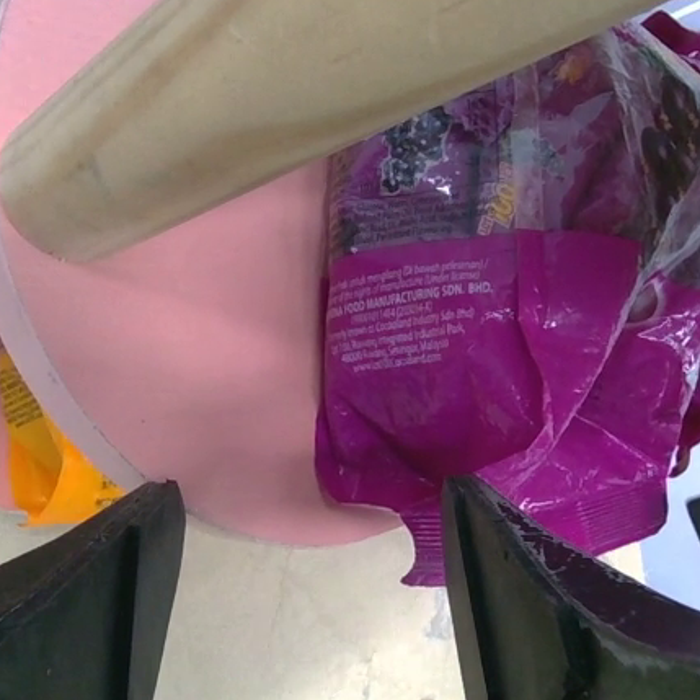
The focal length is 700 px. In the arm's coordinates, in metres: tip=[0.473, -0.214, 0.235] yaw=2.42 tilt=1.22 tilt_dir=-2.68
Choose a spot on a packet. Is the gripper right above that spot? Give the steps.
Packet: at (59, 488)
Going straight down, the gripper lands at: (252, 496)
Error right in the image ≈ 0.005 m, after correcting for the viewing angle (in raw pixels, the point is left of the landing spot)
Error up in the image ≈ 0.006 m
Image right, in the arm's axes = (cos(yaw), sin(yaw)) = (cos(2.42), sin(2.42)) = (-0.751, 0.661)
Image up, in the arm's axes = (-sin(yaw), cos(yaw)) = (-0.661, -0.751)
Move = error right × image right + error up × image up = 0.005 × (-0.751, 0.661) + 0.006 × (-0.661, -0.751) = (-0.008, -0.001) m
Target = tip + move = (0.473, -0.214) + (-0.008, -0.001) = (0.465, -0.215) m
Distance to move = √((-0.008)² + (-0.001)²) = 0.008 m
Lined up (within 0.02 m)? 0.008 < 0.02, so yes
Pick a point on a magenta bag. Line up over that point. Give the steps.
Magenta bag: at (536, 208)
Going straight down, the gripper lands at: (252, 496)
Error right in the image ≈ 0.025 m
Error up in the image ≈ 0.059 m
Image right, in the arm's axes = (cos(yaw), sin(yaw)) = (cos(2.42), sin(2.42)) = (-0.751, 0.661)
Image up, in the arm's axes = (-sin(yaw), cos(yaw)) = (-0.661, -0.751)
Move = error right × image right + error up × image up = 0.025 × (-0.751, 0.661) + 0.059 × (-0.661, -0.751) = (-0.058, -0.028) m
Target = tip + move = (0.473, -0.214) + (-0.058, -0.028) = (0.415, -0.242) m
Distance to move = √((-0.058)² + (-0.028)²) = 0.064 m
Lined up before the move (within 0.02 m)? 0.064 ≥ 0.02, so no
